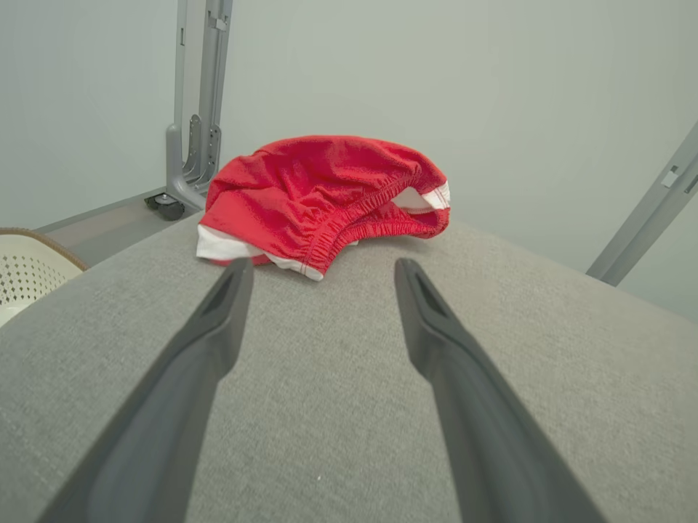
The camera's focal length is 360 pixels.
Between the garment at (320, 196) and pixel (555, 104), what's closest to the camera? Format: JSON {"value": "garment at (320, 196)"}
